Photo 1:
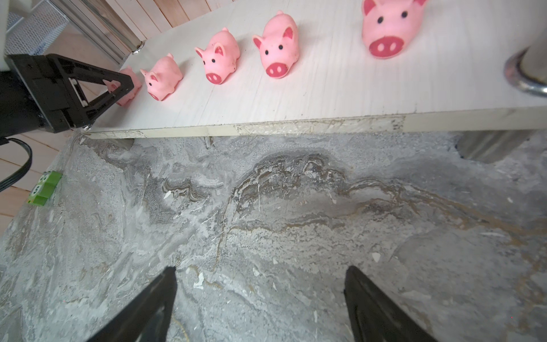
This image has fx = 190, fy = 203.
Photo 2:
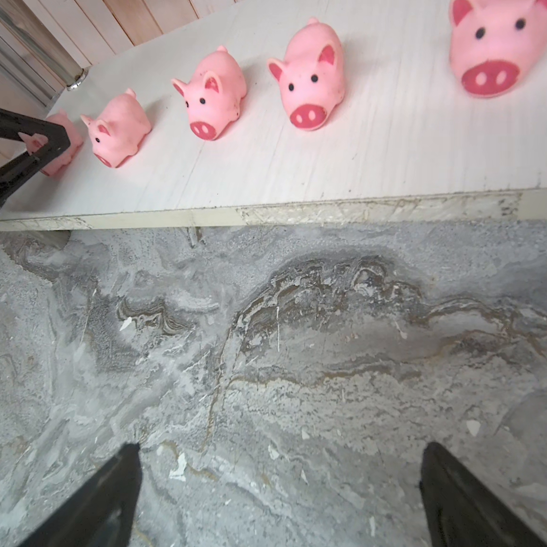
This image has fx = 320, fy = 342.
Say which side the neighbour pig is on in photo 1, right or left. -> Left
